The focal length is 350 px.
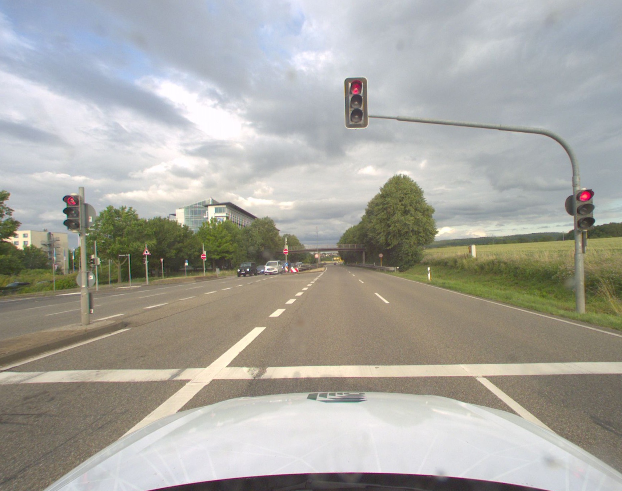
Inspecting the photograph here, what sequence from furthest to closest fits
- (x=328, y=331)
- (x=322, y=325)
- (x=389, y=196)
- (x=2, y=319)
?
(x=389, y=196)
(x=2, y=319)
(x=322, y=325)
(x=328, y=331)

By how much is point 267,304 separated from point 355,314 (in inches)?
169

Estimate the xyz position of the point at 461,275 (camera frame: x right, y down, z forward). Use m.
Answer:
(12.07, 2.37, 27.30)

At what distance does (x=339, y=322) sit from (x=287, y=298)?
6.41 meters

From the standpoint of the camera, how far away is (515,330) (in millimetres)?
7107

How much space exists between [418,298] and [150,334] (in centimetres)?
981

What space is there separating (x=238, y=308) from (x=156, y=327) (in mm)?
3496

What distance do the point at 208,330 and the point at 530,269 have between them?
1739 centimetres

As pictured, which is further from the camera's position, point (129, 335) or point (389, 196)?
point (389, 196)

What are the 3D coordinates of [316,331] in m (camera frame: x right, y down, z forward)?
(0.13, 1.82, 7.47)

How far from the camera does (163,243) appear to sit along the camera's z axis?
56987 millimetres

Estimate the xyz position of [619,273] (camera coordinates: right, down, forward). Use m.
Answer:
(11.13, 1.00, 12.01)

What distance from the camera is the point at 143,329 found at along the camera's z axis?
334 inches

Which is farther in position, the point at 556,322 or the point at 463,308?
the point at 463,308

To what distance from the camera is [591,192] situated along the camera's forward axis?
9.44 m

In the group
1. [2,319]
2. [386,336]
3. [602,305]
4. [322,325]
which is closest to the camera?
[386,336]

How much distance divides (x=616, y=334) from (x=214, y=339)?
26.0 ft

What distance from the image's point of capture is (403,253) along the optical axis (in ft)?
152

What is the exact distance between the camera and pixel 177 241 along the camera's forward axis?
193 feet

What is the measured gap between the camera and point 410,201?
1853 inches

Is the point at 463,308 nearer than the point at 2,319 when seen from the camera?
Yes

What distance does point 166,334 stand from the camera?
307 inches

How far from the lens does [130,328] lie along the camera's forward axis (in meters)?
8.81
